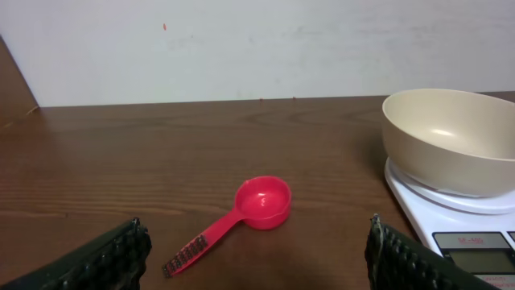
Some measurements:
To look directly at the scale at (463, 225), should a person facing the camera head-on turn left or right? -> left
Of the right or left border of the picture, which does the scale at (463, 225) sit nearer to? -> right
